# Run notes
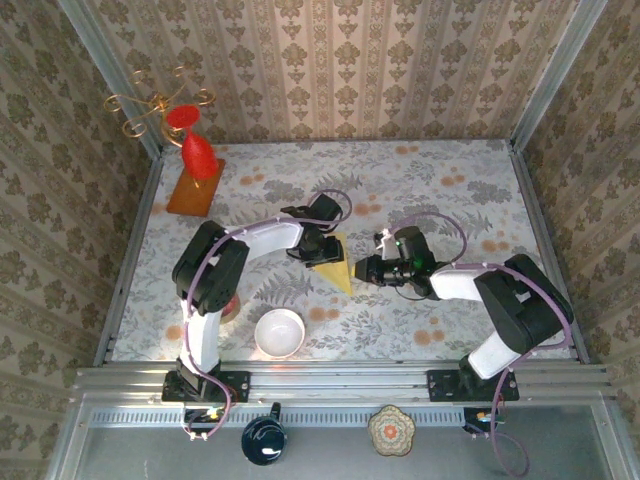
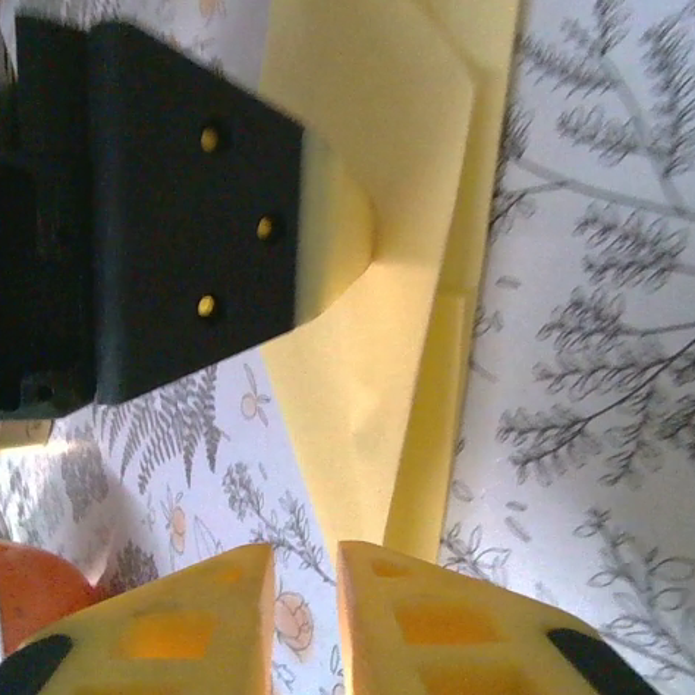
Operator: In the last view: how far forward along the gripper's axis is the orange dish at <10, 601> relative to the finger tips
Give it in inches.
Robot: 3.7 inches forward.
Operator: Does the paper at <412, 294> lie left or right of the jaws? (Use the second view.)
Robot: My answer: right.
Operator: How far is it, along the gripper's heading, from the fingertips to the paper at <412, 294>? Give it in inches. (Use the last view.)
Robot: That'd be 2.2 inches.
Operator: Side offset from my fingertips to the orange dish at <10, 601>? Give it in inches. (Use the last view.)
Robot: Should be 4.5 inches to the left.
